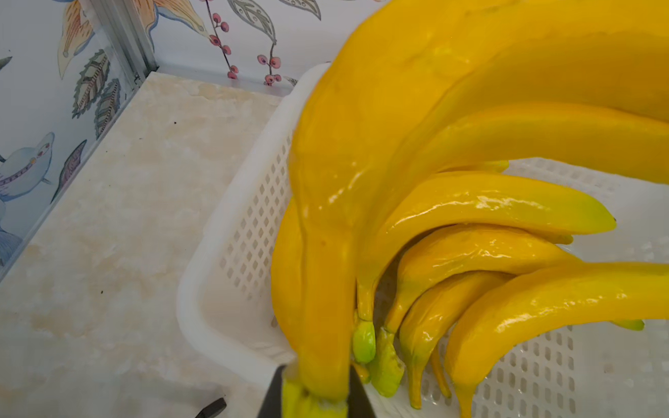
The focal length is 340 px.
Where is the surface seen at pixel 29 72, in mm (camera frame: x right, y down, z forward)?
(-320, -134, 337)

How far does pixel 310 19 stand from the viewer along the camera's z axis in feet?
1.288

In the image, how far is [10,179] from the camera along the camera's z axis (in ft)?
1.129

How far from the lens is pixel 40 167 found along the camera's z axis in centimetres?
37.4

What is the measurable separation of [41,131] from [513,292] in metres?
0.486

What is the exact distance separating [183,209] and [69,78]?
0.705 ft

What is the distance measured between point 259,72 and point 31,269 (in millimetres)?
334

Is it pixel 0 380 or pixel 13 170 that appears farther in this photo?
pixel 13 170

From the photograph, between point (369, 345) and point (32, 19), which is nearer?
point (369, 345)

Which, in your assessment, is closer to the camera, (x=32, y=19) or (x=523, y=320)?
(x=523, y=320)

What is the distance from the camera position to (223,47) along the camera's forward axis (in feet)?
1.464

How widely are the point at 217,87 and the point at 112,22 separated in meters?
0.148

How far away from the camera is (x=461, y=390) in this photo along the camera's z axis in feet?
0.847

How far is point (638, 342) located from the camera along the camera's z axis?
0.927ft

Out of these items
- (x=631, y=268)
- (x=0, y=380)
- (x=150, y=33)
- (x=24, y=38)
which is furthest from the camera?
(x=150, y=33)

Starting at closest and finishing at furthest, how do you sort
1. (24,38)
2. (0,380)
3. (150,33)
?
(0,380) → (24,38) → (150,33)

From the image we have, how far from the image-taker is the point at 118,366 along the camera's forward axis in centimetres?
28.0

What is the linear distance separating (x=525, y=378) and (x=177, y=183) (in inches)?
14.73

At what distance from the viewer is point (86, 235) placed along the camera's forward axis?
0.331 metres

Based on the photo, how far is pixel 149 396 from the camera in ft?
0.893

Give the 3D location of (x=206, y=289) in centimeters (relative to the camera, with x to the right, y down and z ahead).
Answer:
(-8.1, 4.7, 21.6)

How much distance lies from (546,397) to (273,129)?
0.995ft

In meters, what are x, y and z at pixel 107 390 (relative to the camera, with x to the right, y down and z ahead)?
(-0.181, 0.135, 0.271)
